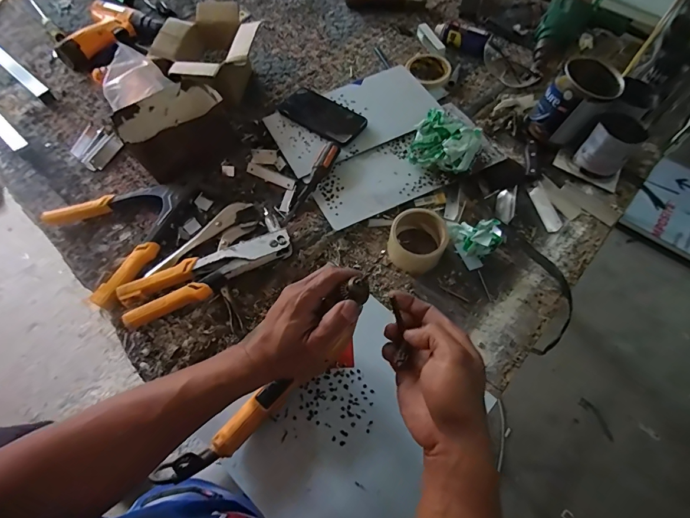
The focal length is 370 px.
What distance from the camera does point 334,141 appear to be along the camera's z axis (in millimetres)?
668

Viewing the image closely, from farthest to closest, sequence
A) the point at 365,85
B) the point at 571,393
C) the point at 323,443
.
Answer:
the point at 571,393 > the point at 365,85 > the point at 323,443

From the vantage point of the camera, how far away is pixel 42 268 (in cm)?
166.3

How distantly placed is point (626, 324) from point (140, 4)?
2038 mm

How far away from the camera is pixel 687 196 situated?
1.778 meters

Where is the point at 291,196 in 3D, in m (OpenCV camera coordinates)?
(-0.091, -0.105, 0.624)

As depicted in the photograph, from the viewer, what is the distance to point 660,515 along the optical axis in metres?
1.151

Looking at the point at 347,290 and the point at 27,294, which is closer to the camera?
the point at 347,290

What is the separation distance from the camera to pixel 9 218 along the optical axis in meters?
1.756

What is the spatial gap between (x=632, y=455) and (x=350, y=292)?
4.870 feet

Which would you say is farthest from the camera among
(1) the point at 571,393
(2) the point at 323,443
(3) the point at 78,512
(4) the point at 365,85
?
(1) the point at 571,393

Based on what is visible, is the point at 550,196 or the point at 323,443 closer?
the point at 323,443

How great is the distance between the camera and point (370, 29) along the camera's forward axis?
0.894 m

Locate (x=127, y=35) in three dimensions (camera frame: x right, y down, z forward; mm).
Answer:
(-506, -520, 858)

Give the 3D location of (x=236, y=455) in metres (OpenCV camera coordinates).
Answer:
(-0.131, 0.235, 0.442)

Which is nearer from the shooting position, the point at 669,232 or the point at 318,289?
the point at 318,289

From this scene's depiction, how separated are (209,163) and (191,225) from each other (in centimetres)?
13.3

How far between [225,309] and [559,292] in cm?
49.6

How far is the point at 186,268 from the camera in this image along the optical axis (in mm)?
520

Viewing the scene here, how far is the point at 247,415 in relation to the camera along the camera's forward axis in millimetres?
422

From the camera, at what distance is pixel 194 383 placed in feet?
1.102

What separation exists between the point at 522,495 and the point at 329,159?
1307 mm

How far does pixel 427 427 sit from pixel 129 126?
656mm
